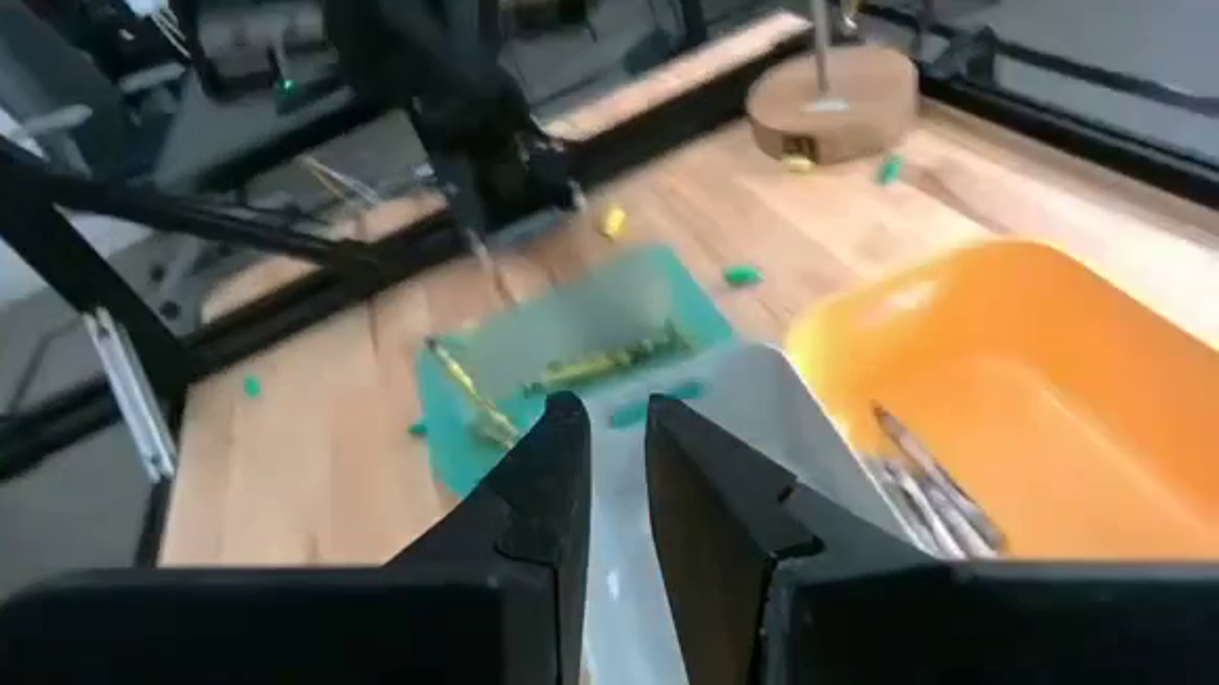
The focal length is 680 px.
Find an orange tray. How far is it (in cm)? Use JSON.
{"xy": [1054, 389], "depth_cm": 35.4}
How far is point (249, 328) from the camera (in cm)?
66.1
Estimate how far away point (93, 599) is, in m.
0.034
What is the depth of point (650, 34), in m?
2.950
